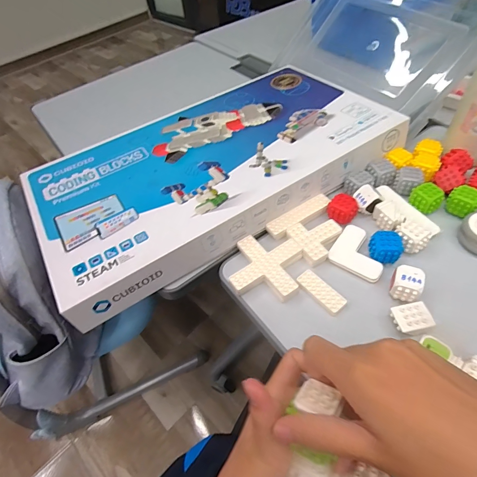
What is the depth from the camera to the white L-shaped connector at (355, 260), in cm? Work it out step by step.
Opposite edges: (333, 243), (383, 271)
Actual span parallel to the image plane ≈ 7.5 cm
Span in pixels = sqrt((383 - 333)^2 + (271 - 243)^2) = 57 px
Focal length ≈ 330 px
Depth = focal length * actual span / span in pixels = 330 * 7.5 / 57 = 43.4 cm
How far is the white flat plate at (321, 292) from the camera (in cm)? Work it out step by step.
Opposite edges: (301, 274), (341, 309)
Actual span parallel to the image plane ≈ 6.6 cm
Span in pixels = sqrt((341 - 301)^2 + (309 - 274)^2) = 53 px
Depth = focal length * actual span / span in pixels = 330 * 6.6 / 53 = 41.1 cm
